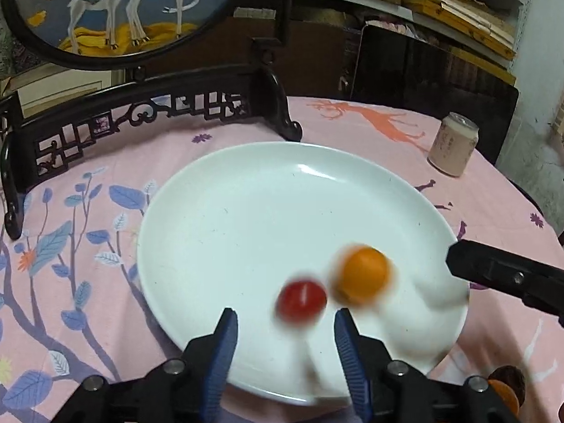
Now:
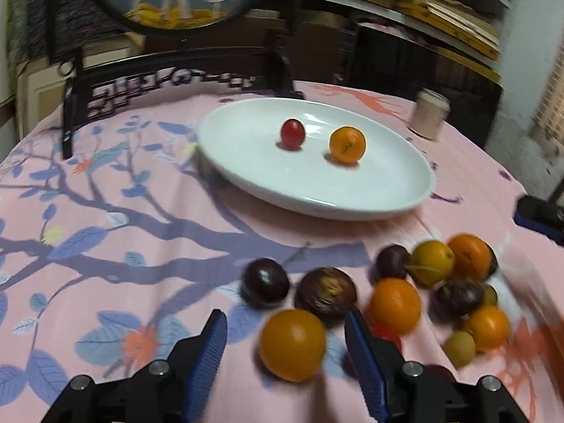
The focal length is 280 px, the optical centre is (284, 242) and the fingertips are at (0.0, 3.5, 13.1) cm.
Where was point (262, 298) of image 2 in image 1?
out of view
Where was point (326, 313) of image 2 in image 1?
out of view
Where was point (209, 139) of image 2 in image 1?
[163, 226]
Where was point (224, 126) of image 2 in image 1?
[187, 200]
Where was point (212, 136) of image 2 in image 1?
[167, 220]
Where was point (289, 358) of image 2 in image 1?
out of view
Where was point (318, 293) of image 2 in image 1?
out of view
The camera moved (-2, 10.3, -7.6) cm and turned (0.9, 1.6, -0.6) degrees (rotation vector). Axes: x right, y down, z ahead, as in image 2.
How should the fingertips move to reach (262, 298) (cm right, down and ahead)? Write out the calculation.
Same point in image 1: out of view, so can't triangulate
Depth: about 15.7 cm
Right of the camera = (x - centre x) * depth / focal length = (262 - 284) * 15.7 / 280 = -1.2 cm
Down from the camera = (y - centre y) * depth / focal length = (298 - 242) * 15.7 / 280 = 3.1 cm
From the fingertips = (right, down, depth) - fingertips = (-1.2, 3.1, 15.7) - (0.0, 3.5, 13.1) = (-1.2, -0.4, 2.6) cm
Would the fingertips close on that exact spot? no
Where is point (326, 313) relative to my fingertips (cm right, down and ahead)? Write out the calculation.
Same point in image 1: out of view, so can't triangulate
Depth: about 15.6 cm
Right of the camera: about 2.4 cm
Down from the camera: about 4.1 cm
From the fingertips = (right, down, depth) - fingertips = (2.4, 4.1, 15.6) - (0.0, 3.5, 13.1) = (2.4, 0.6, 2.5) cm
Would the fingertips close on that exact spot? no
